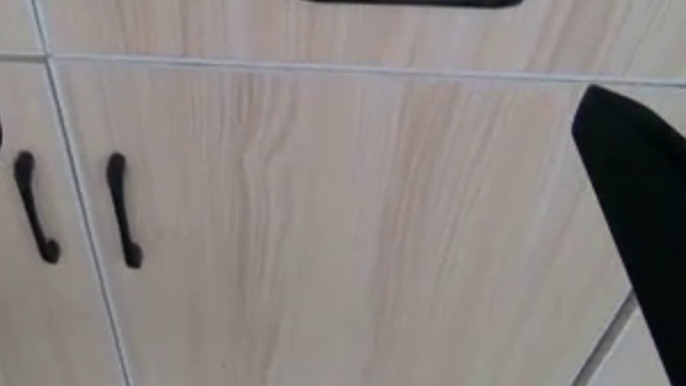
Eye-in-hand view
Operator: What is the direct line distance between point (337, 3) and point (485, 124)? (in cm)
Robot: 13.6 cm
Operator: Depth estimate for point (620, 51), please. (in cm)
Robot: 45.6 cm
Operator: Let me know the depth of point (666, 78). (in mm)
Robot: 472 mm
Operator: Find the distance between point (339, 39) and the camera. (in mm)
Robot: 439 mm
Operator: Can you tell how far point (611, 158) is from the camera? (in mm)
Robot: 120 mm
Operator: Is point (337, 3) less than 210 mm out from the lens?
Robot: no
